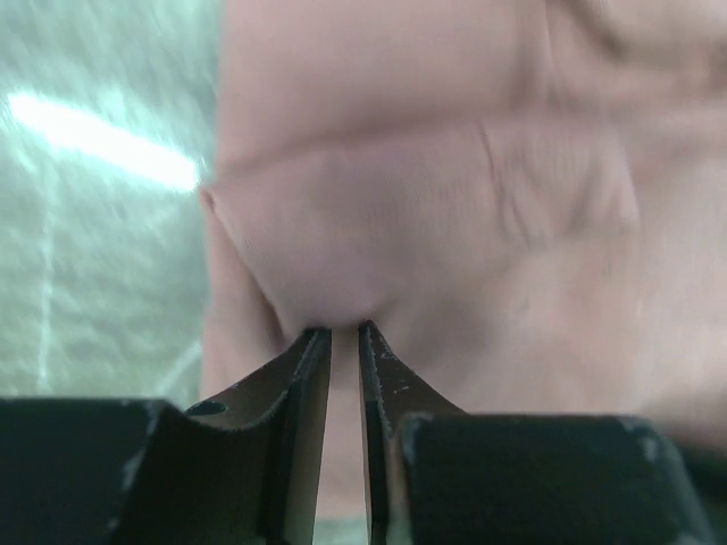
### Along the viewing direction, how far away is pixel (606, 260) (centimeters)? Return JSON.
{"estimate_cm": 16.7}

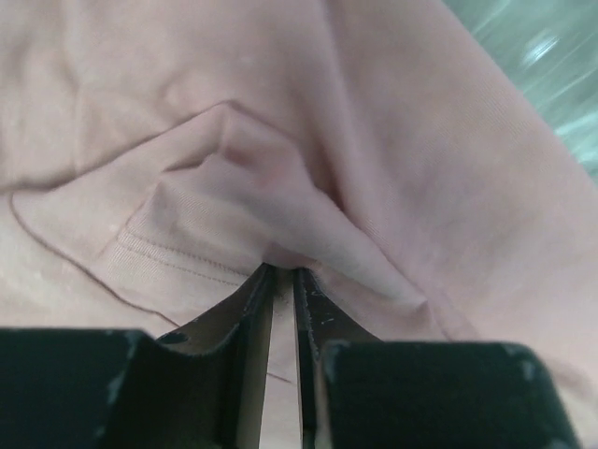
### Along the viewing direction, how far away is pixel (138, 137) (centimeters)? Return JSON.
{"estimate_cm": 11.6}

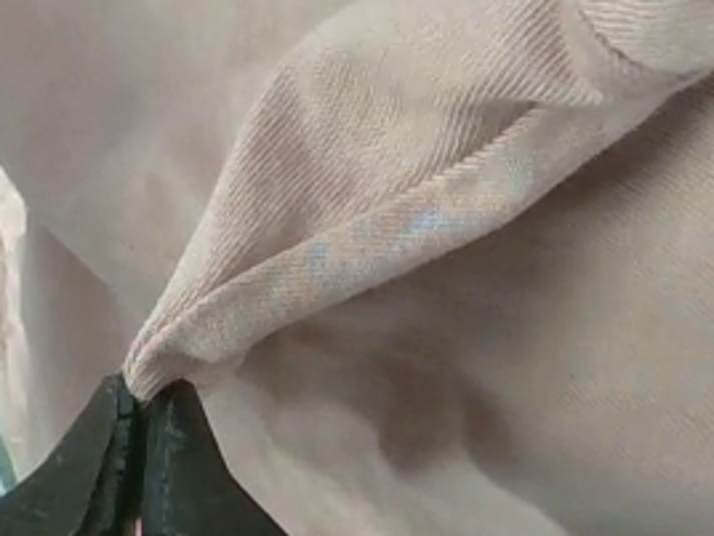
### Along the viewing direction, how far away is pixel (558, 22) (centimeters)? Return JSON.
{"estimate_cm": 10.3}

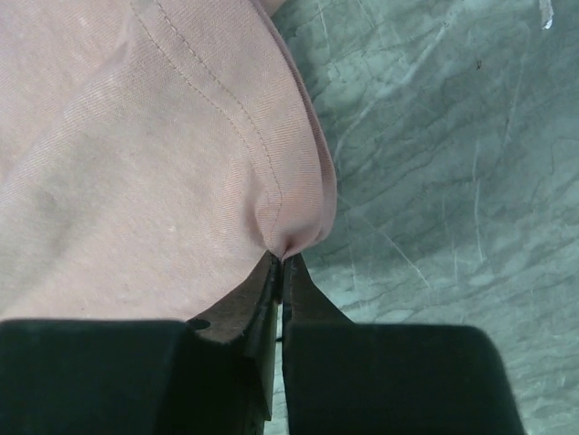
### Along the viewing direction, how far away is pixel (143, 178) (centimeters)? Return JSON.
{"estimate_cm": 13.9}

